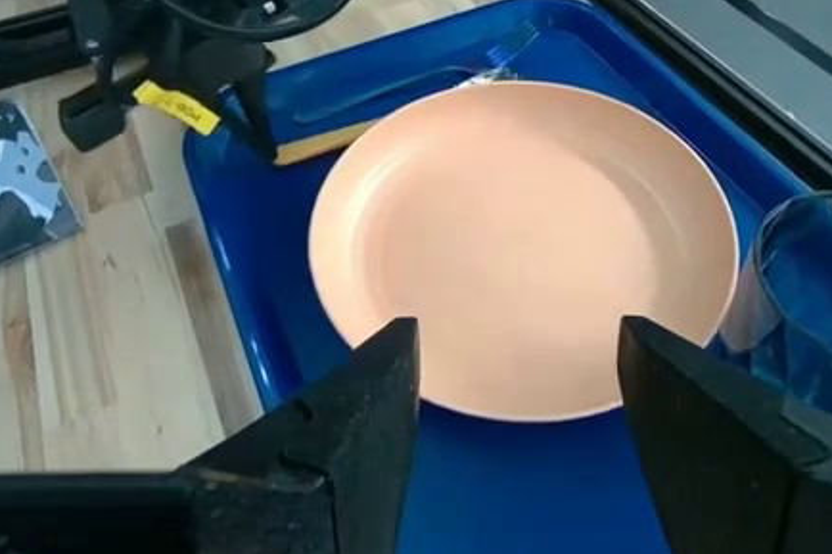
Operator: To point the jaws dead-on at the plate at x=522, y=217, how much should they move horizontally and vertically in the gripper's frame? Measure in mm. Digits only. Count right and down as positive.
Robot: 23, 76
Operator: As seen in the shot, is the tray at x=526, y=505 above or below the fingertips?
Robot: Below
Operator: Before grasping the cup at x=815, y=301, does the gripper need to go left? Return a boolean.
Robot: False
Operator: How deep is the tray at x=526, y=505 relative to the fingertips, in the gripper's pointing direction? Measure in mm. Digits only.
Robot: 142
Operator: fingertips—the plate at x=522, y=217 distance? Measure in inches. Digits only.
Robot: 11.8
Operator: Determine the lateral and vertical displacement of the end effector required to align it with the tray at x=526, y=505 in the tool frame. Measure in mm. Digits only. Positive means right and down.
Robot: 17, 175
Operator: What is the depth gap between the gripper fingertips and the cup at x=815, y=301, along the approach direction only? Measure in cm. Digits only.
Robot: 17.8
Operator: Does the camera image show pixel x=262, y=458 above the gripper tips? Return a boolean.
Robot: False
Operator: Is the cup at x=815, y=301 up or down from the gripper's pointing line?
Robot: down
